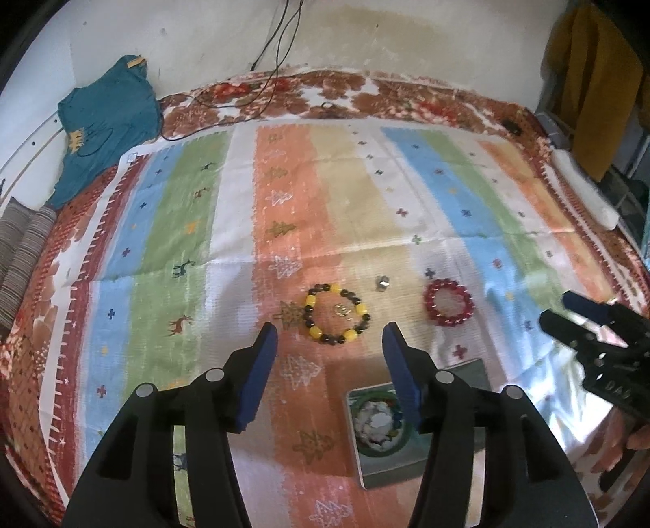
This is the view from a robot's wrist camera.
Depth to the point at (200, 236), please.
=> approximately 33.8 cm
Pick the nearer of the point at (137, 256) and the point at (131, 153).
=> the point at (137, 256)
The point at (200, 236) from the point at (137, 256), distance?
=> approximately 11.8 cm
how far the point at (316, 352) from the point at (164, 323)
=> approximately 19.5 cm
